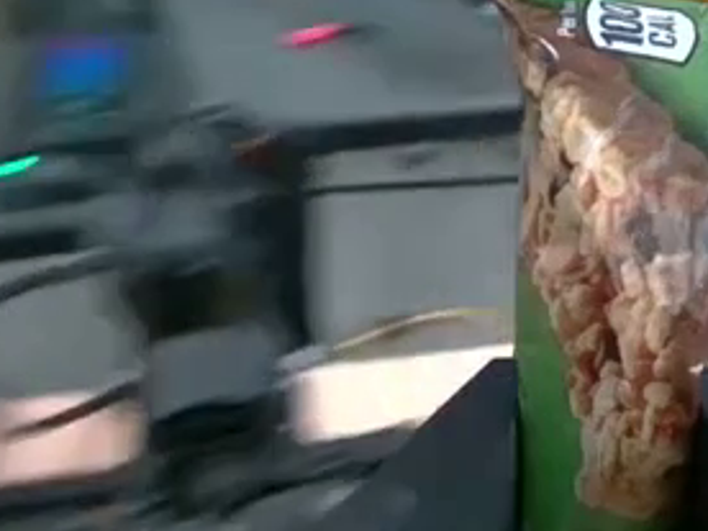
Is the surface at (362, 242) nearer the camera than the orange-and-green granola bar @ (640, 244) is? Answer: no
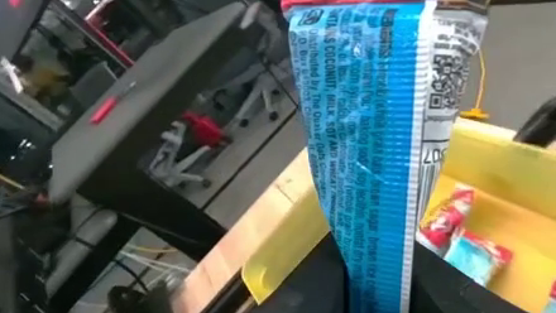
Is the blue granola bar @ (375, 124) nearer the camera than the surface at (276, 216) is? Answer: yes
